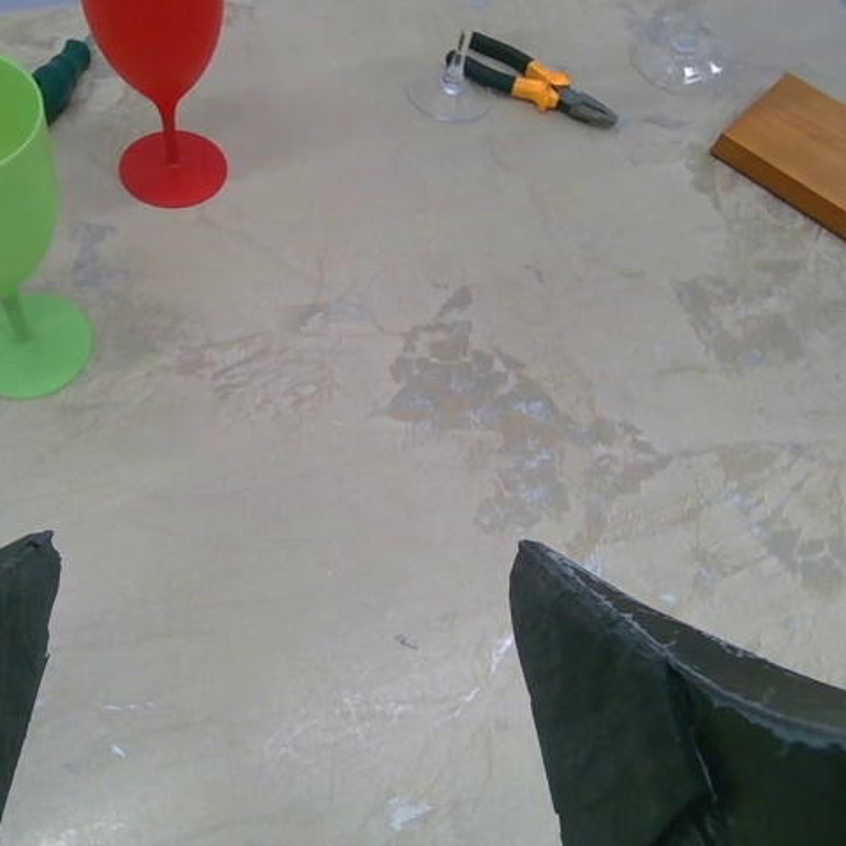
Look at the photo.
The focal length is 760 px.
When adding a border on one side to centre the red goblet, which side gets the border, left or right? -> left
Shifting the gripper to the camera's left: is that moving closer to the red goblet? -> yes
